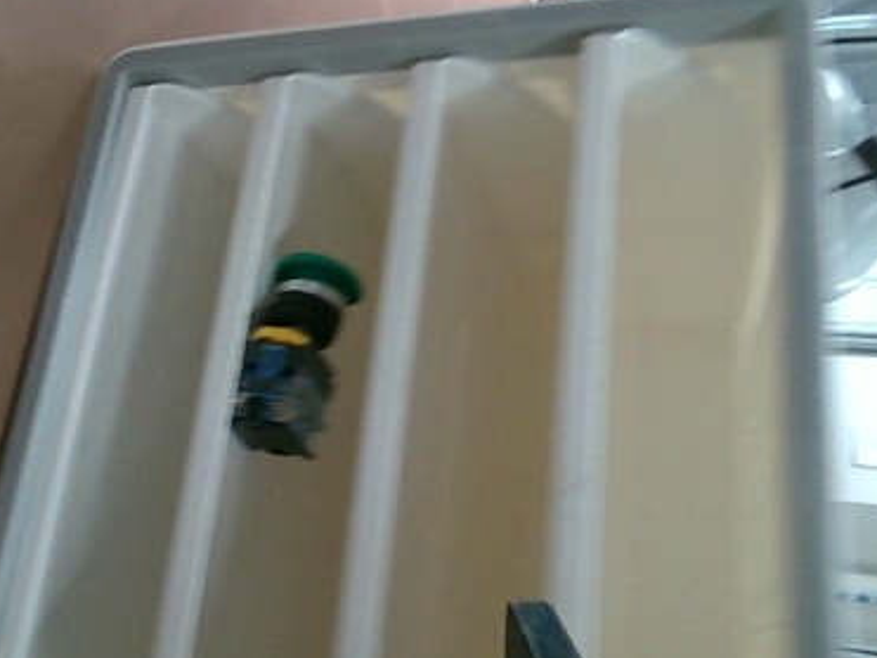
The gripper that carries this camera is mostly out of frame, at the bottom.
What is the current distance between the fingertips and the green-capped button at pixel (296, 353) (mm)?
~198 mm
